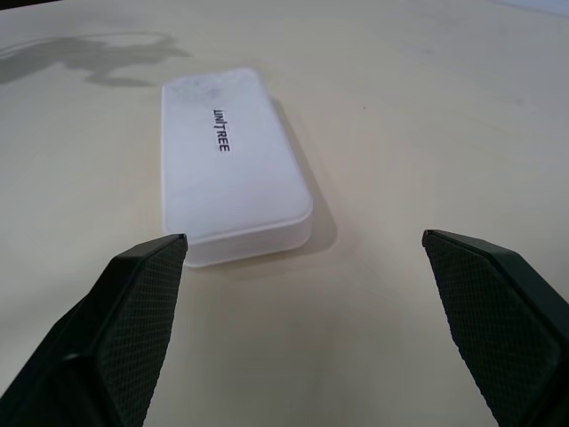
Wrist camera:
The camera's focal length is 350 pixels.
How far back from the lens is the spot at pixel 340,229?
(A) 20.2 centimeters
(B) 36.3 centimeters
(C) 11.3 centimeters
A
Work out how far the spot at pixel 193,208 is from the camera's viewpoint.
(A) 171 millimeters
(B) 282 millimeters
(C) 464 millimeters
A
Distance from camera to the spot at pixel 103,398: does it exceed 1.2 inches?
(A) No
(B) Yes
B
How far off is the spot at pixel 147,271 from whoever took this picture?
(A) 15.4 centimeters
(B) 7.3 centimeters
B
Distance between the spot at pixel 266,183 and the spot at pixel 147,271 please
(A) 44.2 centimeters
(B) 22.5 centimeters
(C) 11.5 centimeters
C
